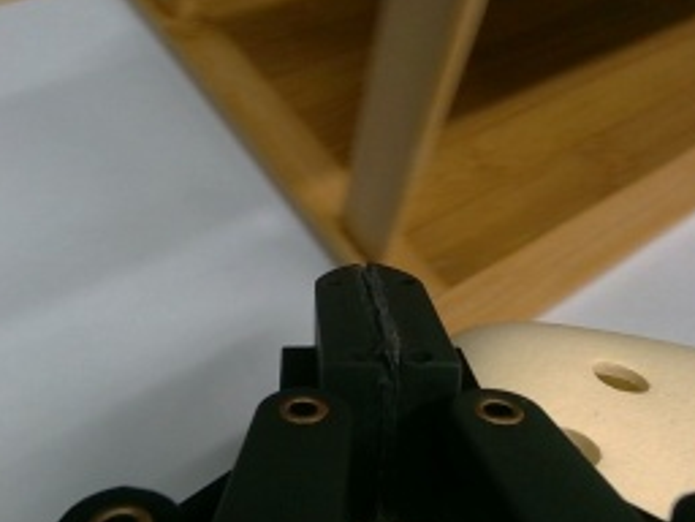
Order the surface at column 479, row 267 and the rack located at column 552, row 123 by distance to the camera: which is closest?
The nearer one is the surface at column 479, row 267.
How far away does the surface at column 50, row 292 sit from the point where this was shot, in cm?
Somewhere near 16.7 cm.
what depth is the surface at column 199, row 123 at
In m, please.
Estimated at 0.212 m.
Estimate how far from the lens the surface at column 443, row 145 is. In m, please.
I'd say 0.216 m.
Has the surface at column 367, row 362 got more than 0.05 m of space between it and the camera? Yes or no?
yes
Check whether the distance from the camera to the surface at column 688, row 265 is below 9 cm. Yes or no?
no
